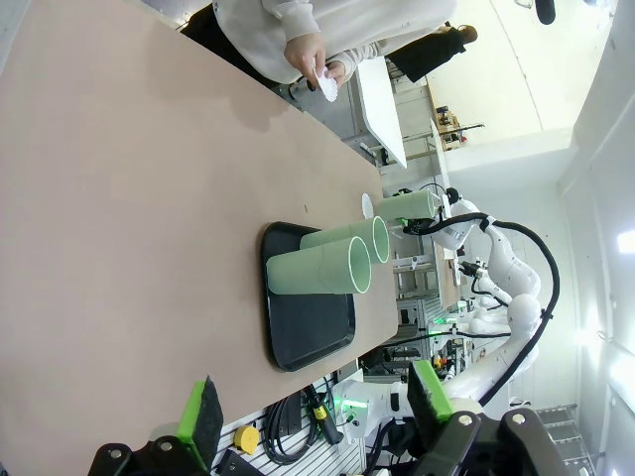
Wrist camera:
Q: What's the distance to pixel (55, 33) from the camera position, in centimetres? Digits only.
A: 27.6
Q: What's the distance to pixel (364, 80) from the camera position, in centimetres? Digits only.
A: 138.9
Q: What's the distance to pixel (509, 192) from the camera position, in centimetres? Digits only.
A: 466.1
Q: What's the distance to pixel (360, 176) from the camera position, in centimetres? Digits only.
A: 107.6
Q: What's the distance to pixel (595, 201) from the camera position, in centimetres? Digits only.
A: 297.9
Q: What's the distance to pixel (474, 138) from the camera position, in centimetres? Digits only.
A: 448.8
